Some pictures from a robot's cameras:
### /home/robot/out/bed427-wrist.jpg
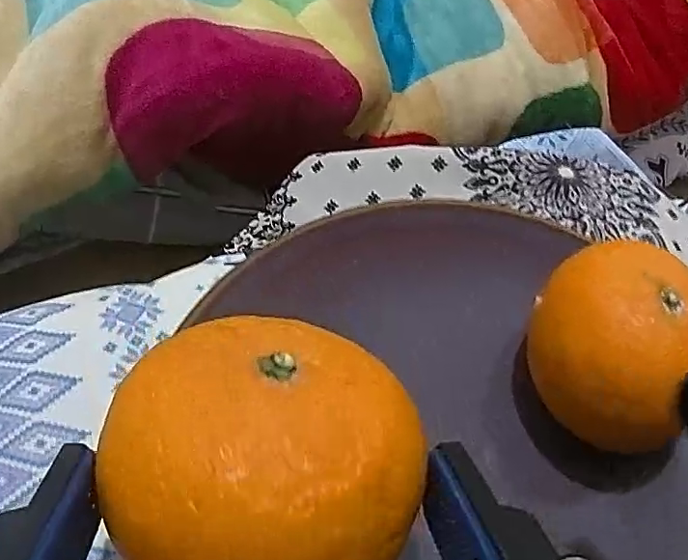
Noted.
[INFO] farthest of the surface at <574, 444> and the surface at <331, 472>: The surface at <574, 444>.
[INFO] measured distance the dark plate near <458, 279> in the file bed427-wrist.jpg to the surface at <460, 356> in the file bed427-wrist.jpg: 3 centimetres.
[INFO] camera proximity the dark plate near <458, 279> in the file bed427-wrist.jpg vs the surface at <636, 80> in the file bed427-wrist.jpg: The dark plate near <458, 279> in the file bed427-wrist.jpg.
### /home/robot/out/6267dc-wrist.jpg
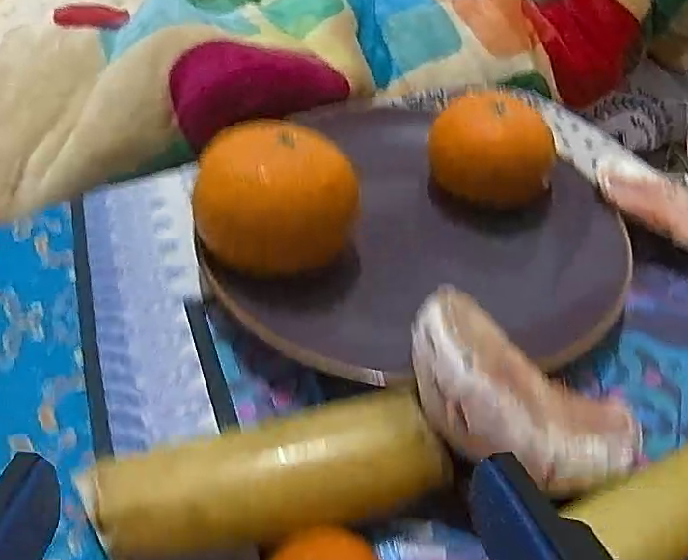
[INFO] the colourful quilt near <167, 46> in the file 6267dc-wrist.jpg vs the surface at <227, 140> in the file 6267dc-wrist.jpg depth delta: 21 centimetres.
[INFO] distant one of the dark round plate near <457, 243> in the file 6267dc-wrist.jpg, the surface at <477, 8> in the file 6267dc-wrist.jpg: The surface at <477, 8> in the file 6267dc-wrist.jpg.
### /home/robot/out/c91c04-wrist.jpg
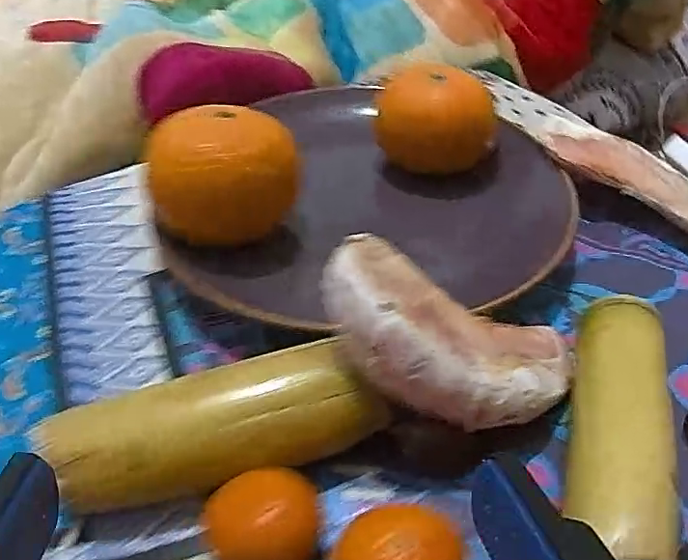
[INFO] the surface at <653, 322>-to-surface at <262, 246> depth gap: 6 centimetres.
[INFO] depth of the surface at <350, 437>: 18 centimetres.
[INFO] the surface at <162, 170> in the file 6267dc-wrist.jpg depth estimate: 45 centimetres.
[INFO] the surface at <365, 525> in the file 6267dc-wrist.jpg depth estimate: 18 centimetres.
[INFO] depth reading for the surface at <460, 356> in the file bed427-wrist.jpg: 18 centimetres.
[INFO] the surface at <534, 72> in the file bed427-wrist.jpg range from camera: 42 centimetres.
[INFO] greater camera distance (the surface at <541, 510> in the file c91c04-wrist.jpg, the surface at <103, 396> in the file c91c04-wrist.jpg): The surface at <103, 396> in the file c91c04-wrist.jpg.
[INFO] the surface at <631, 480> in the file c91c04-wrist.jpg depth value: 15 centimetres.
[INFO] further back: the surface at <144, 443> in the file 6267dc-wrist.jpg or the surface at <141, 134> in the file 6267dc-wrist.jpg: The surface at <141, 134> in the file 6267dc-wrist.jpg.
